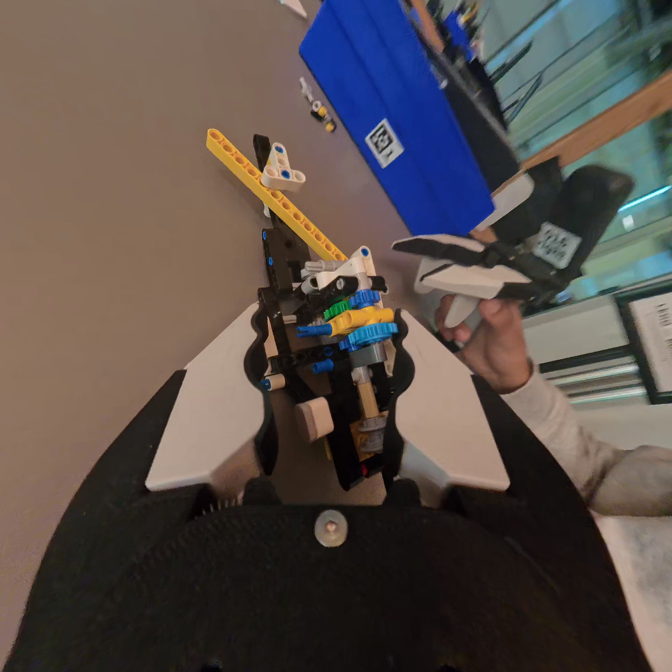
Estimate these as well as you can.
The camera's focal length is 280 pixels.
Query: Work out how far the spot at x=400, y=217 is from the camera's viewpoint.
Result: The picture puts the spot at x=400, y=217 at a depth of 38.9cm.
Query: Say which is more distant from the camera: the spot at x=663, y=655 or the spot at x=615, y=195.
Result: Of the spot at x=663, y=655 and the spot at x=615, y=195, the one sitting further away is the spot at x=615, y=195.
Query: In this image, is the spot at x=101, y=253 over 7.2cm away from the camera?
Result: Yes
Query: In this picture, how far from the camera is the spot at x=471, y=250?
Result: Seen from the camera, the spot at x=471, y=250 lies at a depth of 26.2cm.
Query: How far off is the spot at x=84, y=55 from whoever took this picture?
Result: The picture puts the spot at x=84, y=55 at a depth of 13.4cm.
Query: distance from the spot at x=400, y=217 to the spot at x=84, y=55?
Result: A straight line from the spot at x=400, y=217 to the spot at x=84, y=55 would be 33.1cm long.
